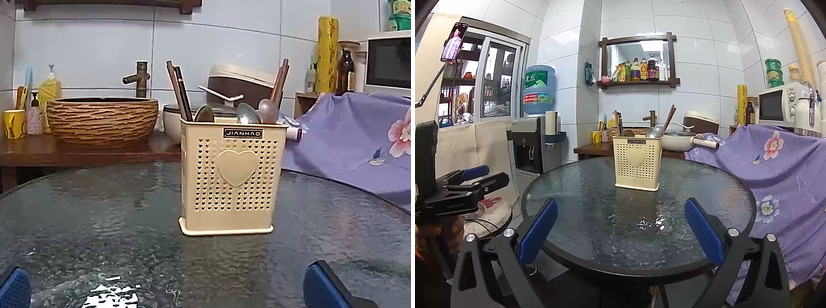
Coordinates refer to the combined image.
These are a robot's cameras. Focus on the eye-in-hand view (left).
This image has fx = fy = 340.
[INFO] camera-to-cream perforated utensil holder at column 231, row 177 distance: 0.450 m.
[INFO] the woven basin at column 102, row 119 - width: 0.139 m.
[INFO] the woven basin at column 102, row 119 estimated length: 0.349 m.
[INFO] the woven basin at column 102, row 119 z distance from camera: 0.999 m.
